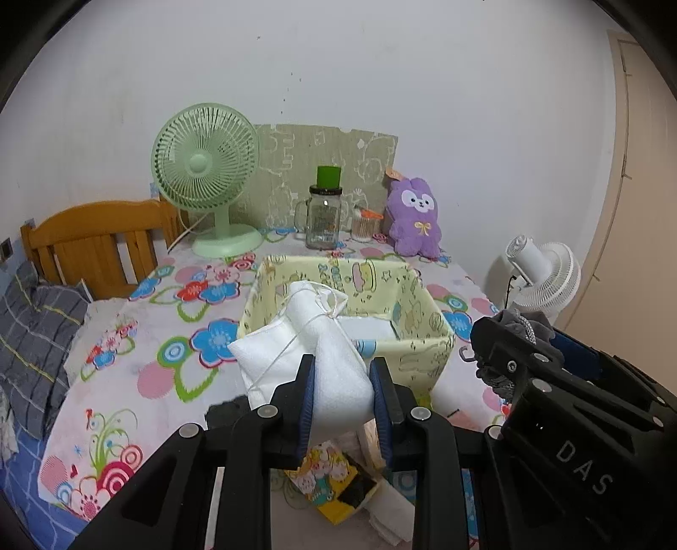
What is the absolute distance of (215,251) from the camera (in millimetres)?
510

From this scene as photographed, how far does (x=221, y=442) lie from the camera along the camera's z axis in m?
0.07

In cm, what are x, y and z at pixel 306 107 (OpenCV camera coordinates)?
(-8.5, -45.9, 51.1)

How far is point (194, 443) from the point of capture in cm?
6.0

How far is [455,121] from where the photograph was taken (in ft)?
1.81

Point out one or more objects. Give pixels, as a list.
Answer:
- yellow cartoon-print fabric box (427, 339)

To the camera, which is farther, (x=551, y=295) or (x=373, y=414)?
(x=551, y=295)

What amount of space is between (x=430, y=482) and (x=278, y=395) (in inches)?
2.35

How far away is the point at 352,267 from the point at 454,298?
0.25 metres

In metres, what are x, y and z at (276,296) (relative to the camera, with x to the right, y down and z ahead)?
(-0.086, 0.001, 0.340)

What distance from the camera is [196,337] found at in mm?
316

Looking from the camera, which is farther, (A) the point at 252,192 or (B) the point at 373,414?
(A) the point at 252,192

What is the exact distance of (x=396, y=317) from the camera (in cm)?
35.3

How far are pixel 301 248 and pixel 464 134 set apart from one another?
22.14 inches

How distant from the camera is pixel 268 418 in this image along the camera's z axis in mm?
74

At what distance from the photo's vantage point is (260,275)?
0.924 feet

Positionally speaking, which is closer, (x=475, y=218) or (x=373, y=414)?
(x=373, y=414)

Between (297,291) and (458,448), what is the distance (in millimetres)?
106
